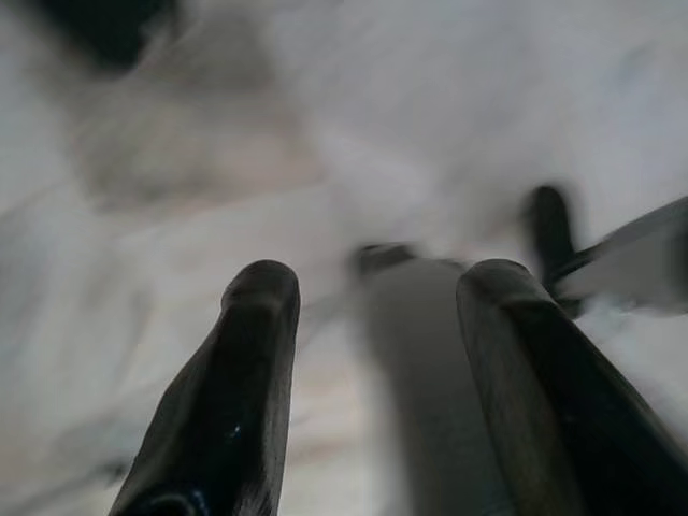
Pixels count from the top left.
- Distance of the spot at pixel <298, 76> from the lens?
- roughly 53.9 cm
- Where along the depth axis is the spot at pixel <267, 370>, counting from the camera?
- roughly 6.3 cm
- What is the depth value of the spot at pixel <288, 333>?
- roughly 7.7 cm
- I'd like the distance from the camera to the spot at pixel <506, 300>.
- roughly 7.9 cm
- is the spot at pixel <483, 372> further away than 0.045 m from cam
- yes
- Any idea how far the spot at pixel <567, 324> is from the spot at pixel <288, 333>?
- roughly 4.6 cm
